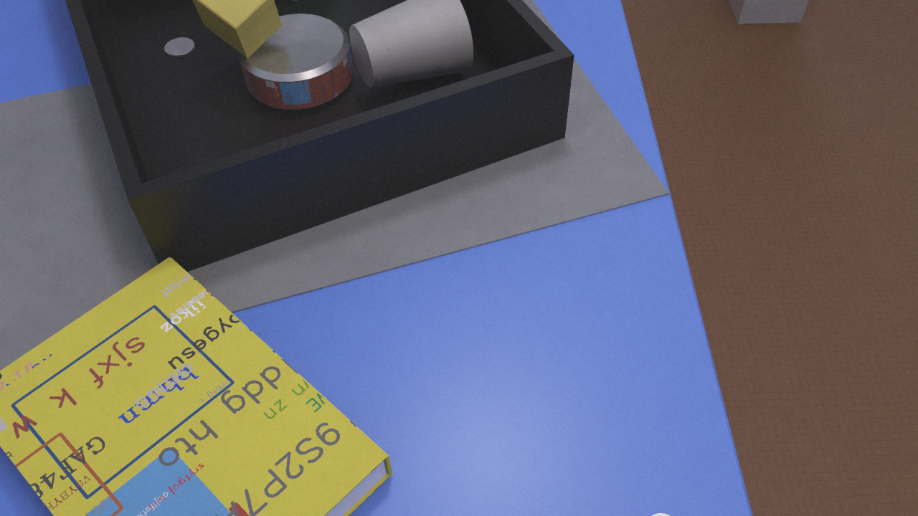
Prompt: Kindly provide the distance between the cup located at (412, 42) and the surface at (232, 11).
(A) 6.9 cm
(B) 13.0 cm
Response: B

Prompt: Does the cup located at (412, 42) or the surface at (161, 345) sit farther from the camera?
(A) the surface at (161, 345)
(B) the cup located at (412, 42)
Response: B

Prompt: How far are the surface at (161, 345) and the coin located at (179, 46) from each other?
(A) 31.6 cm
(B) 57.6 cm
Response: A

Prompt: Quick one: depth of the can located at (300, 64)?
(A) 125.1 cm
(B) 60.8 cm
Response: B

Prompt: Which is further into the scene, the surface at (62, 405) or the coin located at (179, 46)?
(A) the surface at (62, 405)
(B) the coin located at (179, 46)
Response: B

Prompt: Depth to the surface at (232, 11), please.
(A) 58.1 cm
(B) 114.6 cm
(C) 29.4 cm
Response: A

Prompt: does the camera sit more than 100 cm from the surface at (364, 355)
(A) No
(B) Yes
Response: A

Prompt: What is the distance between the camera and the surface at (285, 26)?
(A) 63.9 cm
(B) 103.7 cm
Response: A

